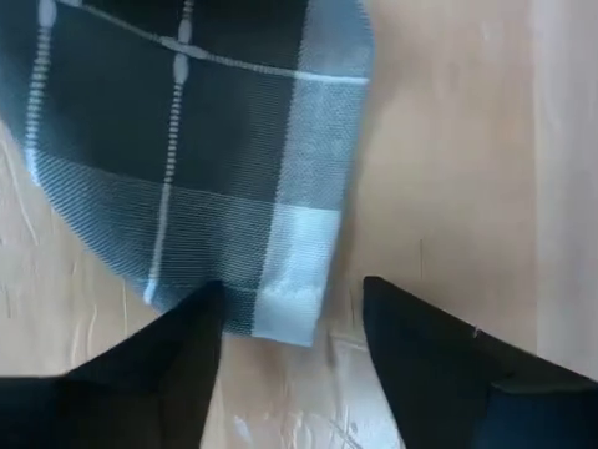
Would the tool's pointing direction hit within 4.7 cm of the grey checked cloth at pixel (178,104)?
=> No
How far forward until the jaws are level with the grey checked cloth (centimeters)? Answer in a sentence.
=> That'd be 0.8 cm.
